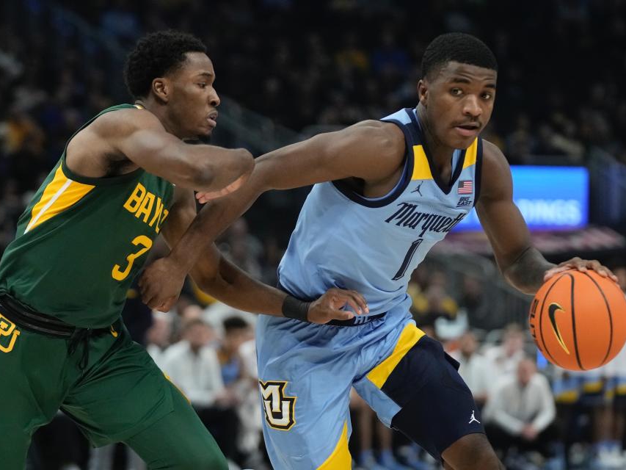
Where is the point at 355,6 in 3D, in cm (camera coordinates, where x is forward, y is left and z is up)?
(1963, -82, 440)

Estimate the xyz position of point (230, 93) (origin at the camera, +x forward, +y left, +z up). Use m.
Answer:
(15.06, 1.22, 2.09)

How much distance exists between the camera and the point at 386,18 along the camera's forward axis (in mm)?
19488

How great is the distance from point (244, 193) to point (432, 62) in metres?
0.94

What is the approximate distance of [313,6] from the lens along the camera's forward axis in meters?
19.1

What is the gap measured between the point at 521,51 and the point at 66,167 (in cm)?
1806

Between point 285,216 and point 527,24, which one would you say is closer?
point 285,216

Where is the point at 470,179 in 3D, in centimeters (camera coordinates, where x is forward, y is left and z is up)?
(426, -66, 23)

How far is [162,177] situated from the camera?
11.8 ft

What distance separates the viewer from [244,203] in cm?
402

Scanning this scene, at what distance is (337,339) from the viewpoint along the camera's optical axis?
4323 mm

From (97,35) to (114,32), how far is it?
1.27 m

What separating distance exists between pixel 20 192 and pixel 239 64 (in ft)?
16.3

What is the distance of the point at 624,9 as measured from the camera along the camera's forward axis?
2200cm

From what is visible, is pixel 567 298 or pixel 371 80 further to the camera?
pixel 371 80

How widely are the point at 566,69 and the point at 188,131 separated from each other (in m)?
18.0

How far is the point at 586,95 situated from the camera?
20.4 metres

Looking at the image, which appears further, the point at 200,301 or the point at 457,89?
the point at 200,301

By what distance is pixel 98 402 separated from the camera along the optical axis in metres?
3.90

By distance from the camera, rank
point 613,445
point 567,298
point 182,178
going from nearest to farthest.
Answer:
point 182,178
point 567,298
point 613,445

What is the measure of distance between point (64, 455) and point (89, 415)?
445 cm

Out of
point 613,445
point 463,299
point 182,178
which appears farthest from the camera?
point 463,299

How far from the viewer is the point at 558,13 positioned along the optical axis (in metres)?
21.8
